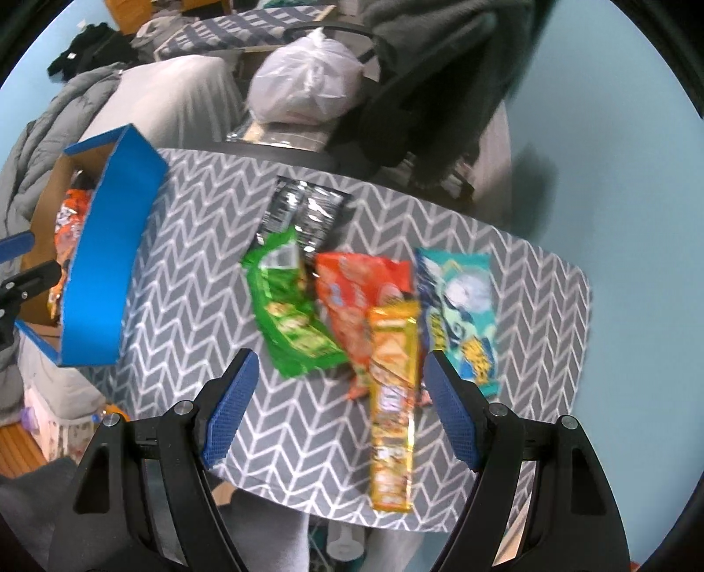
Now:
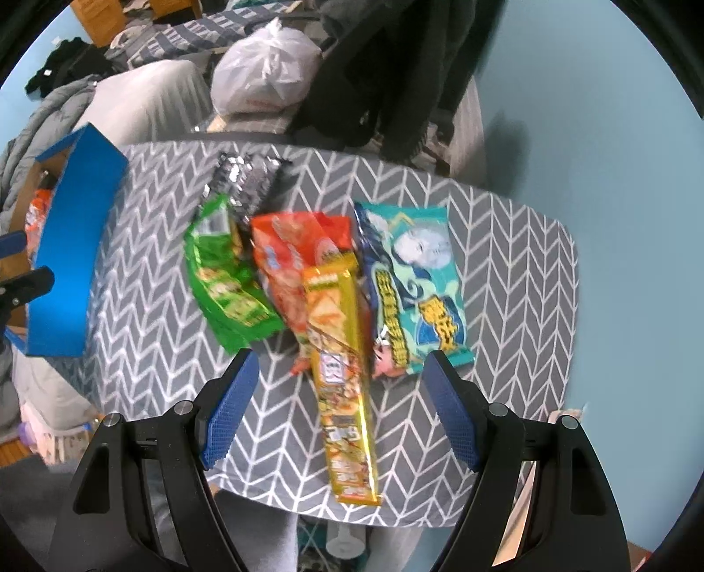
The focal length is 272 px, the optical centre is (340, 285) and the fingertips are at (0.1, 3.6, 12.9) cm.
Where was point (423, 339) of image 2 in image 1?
[464, 374]
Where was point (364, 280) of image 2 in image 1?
[421, 323]
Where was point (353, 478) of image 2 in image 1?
[392, 489]
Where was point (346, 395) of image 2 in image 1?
[400, 421]
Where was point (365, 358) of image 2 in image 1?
[416, 390]
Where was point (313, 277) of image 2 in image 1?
[380, 320]
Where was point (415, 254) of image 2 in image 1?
[461, 299]
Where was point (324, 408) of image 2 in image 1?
[377, 431]
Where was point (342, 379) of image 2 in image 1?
[398, 408]
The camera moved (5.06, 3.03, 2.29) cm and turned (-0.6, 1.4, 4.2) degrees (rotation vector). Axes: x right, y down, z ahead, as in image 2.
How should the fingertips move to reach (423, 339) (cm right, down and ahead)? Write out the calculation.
Same point in image 1: (464, 374)
Lens distortion: too large to triangulate
Depth ≈ 21.3 cm
Right of the camera ≈ 6.9 cm
Down from the camera ≈ 4.5 cm
From the fingertips = (right, down, depth) - fingertips = (6.9, 4.5, 21.3) - (0.1, 3.6, 12.9) = (6.8, 0.9, 8.4) cm
Would closing now pinch that exact spot? no
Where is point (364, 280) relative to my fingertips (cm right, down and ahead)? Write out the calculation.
Same point in image 1: (421, 323)
Lens distortion: too large to triangulate
Depth ≈ 21.9 cm
Right of the camera = (x - centre x) × depth / focal length = (364 - 340) × 21.9 / 272 = 1.9 cm
Down from the camera = (y - centre y) × depth / focal length = (280 - 285) × 21.9 / 272 = -0.4 cm
From the fingertips = (right, down, depth) - fingertips = (1.9, -0.4, 21.9) - (0.1, 3.6, 12.9) = (1.8, -4.0, 9.0) cm
Would closing now pinch that exact spot? no
